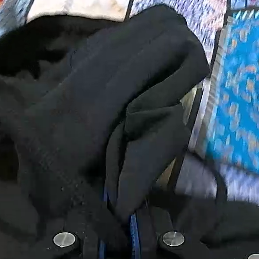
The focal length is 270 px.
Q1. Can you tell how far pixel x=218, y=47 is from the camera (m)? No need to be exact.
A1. 0.33 m.

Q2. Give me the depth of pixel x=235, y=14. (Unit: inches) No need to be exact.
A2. 14 in.

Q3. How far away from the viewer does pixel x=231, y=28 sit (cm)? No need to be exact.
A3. 33 cm.

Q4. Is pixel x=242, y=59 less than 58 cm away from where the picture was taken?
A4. Yes.

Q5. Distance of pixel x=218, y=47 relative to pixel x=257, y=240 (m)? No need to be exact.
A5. 0.24 m.

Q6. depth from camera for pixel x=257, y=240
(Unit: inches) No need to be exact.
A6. 7 in.

